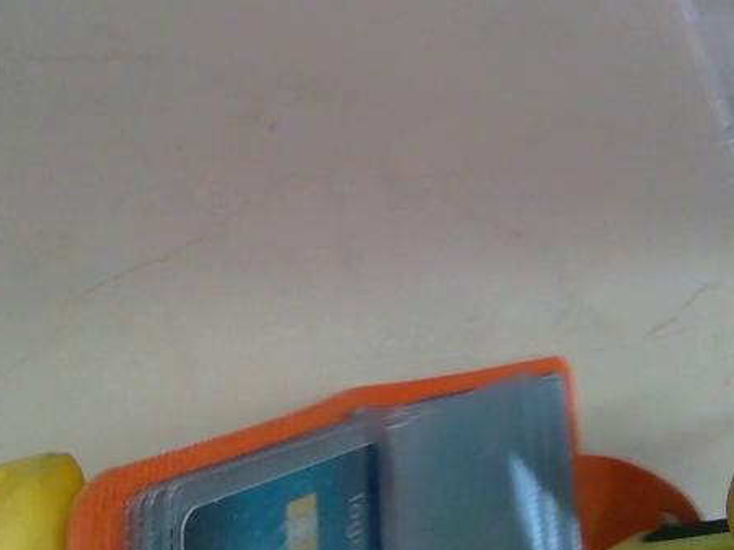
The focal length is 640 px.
the surface at (467,265) depth estimate = 0.18 m
distance from camera to the surface at (23,487) = 0.08 m
line length the surface at (467,265) to the surface at (147,532) = 0.10 m
the surface at (147,532) depth = 0.12 m
true distance the surface at (175,167) to the surface at (103,441) = 0.06 m
measured depth of the surface at (604,222) = 0.20 m
